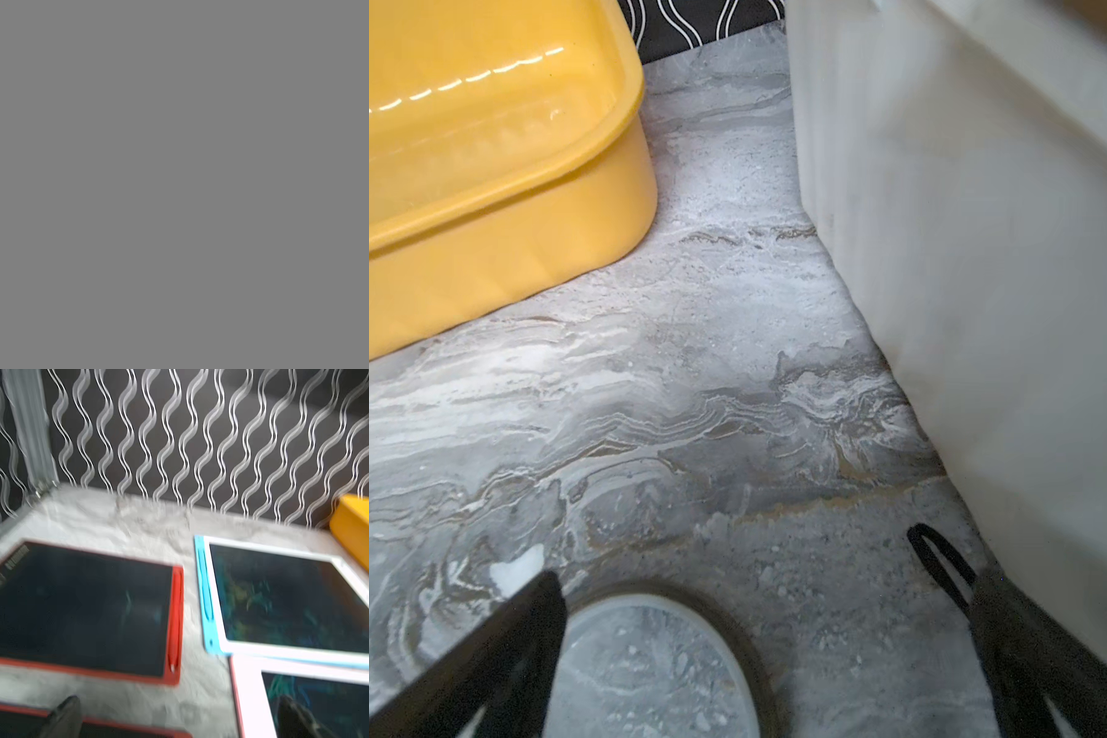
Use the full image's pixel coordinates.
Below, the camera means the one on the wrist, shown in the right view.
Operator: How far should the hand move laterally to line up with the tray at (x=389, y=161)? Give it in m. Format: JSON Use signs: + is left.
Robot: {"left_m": 0.255}
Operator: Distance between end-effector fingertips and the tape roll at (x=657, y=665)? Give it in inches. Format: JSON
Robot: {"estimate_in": 3.0}
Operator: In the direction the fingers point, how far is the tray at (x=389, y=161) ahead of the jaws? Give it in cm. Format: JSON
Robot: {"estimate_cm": 23.5}
